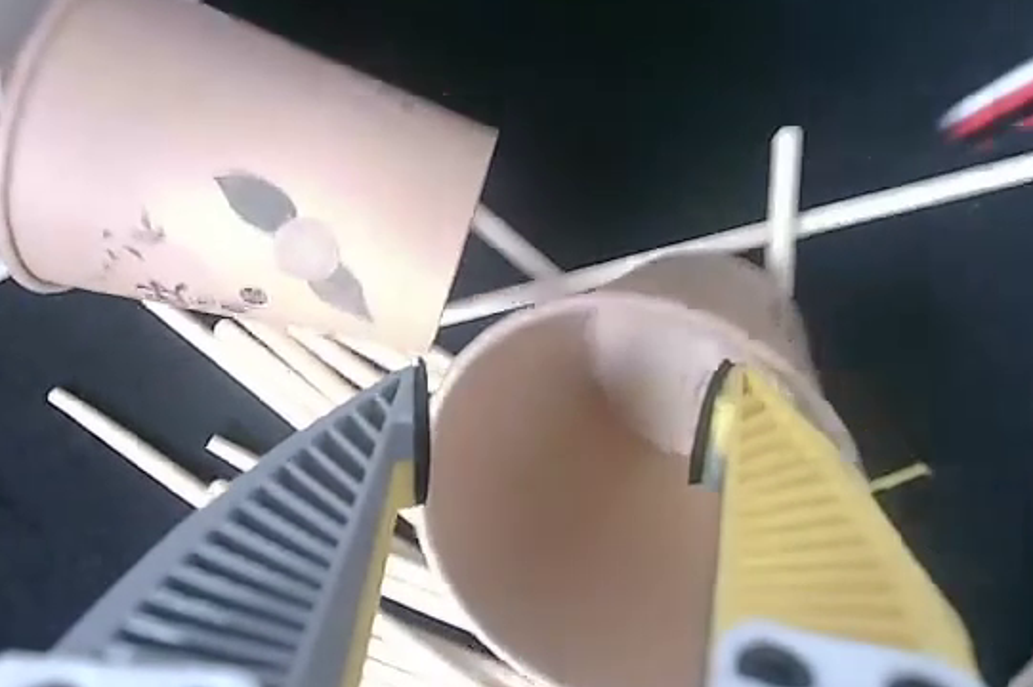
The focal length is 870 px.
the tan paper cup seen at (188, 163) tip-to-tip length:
0.082 metres
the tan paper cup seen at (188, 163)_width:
0.055 metres
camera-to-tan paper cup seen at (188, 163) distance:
0.154 metres
